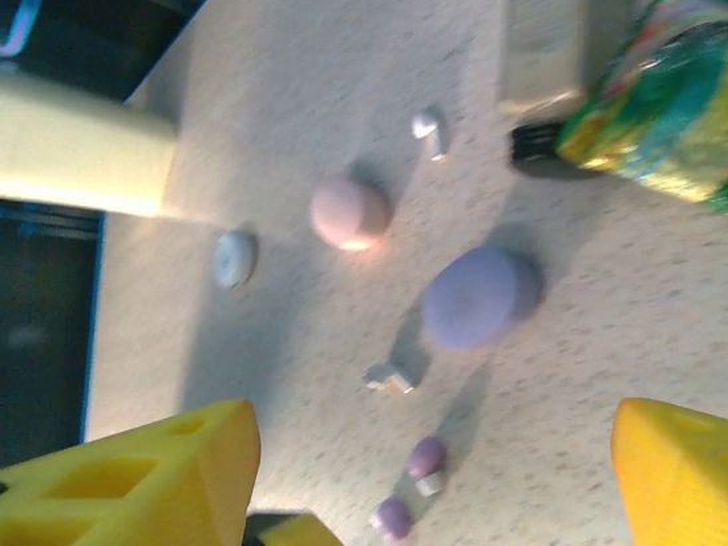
Is the green packet seen at x=691, y=108 closer to the right or left edge of the photo?
(1) right (2) left

(1)

Turning the camera which way, left or right, would fail to move the green packet seen at x=691, y=108 toward the centre of the frame?
(1) right (2) left

(2)

